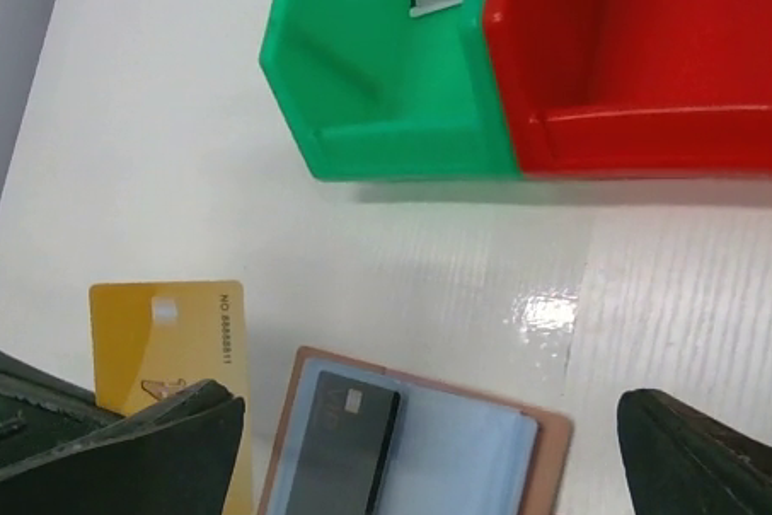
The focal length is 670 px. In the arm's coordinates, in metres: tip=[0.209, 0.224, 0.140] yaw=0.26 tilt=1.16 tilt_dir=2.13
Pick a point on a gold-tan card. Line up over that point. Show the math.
Gold-tan card: pixel (171, 336)
Spot straight below the gripper: (636, 434)
Gap right in the picture: about -0.117 m
Gap up in the picture: about 0.031 m
Picture right, in the arm's axes = (cos(yaw), sin(yaw)) = (cos(0.26), sin(0.26)) = (0.966, 0.257)
Picture up, in the arm's axes = (-sin(yaw), cos(yaw)) = (-0.257, 0.966)
Move = gap right * picture right + gap up * picture up = -0.117 * (0.966, 0.257) + 0.031 * (-0.257, 0.966) = (-0.121, 0.000) m
Target = tip + move = (0.209, 0.224) + (-0.121, 0.000) = (0.088, 0.224) m
Distance to move = sqrt((-0.121)^2 + 0.000^2) = 0.121 m
Lined up already (within 0.02 m)? 0.121 >= 0.02, so no
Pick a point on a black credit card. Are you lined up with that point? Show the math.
Black credit card: pixel (351, 416)
Spot straight below the gripper: (636, 434)
Gap right in the picture: about -0.136 m
Gap up in the picture: about 0.010 m
Picture right, in the arm's axes = (cos(yaw), sin(yaw)) = (cos(0.26), sin(0.26)) = (0.966, 0.257)
Picture up, in the arm's axes = (-sin(yaw), cos(yaw)) = (-0.257, 0.966)
Move = gap right * picture right + gap up * picture up = -0.136 * (0.966, 0.257) + 0.010 * (-0.257, 0.966) = (-0.134, -0.025) m
Target = tip + move = (0.209, 0.224) + (-0.134, -0.025) = (0.075, 0.199) m
Distance to move = sqrt((-0.134)^2 + (-0.025)^2) = 0.136 m
Lined up (within 0.02 m)? 0.136 >= 0.02, so no
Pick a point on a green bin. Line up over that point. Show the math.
Green bin: pixel (386, 94)
Spot straight below the gripper: (636, 434)
Gap right in the picture: about -0.118 m
Gap up in the picture: about 0.179 m
Picture right, in the arm's axes = (cos(yaw), sin(yaw)) = (cos(0.26), sin(0.26)) = (0.966, 0.257)
Picture up, in the arm's axes = (-sin(yaw), cos(yaw)) = (-0.257, 0.966)
Move = gap right * picture right + gap up * picture up = -0.118 * (0.966, 0.257) + 0.179 * (-0.257, 0.966) = (-0.160, 0.143) m
Target = tip + move = (0.209, 0.224) + (-0.160, 0.143) = (0.049, 0.367) m
Distance to move = sqrt((-0.160)^2 + 0.143^2) = 0.215 m
Lined up already (within 0.02 m)? 0.215 >= 0.02, so no
